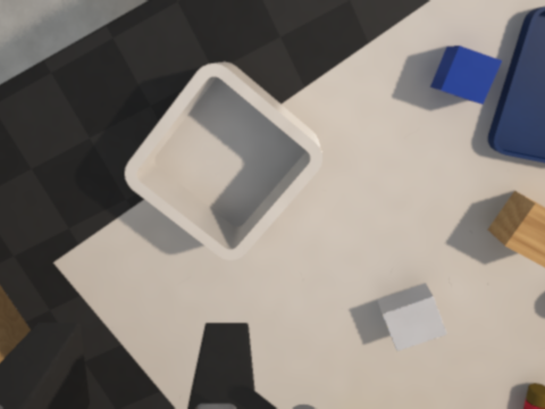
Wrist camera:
| in-plane offset from the gripper's centerline to the surface at [361, 14] | 9 cm to the right, then 8 cm up |
| gripper approach distance the bin near [225, 160] | 27 cm |
| the block near [412, 317] side-to-side offset from the fingertips | 13 cm to the right |
| the block near [531, 230] left/right of gripper | right |
| the cube near [466, 73] lateral offset from the fingertips | 15 cm to the right |
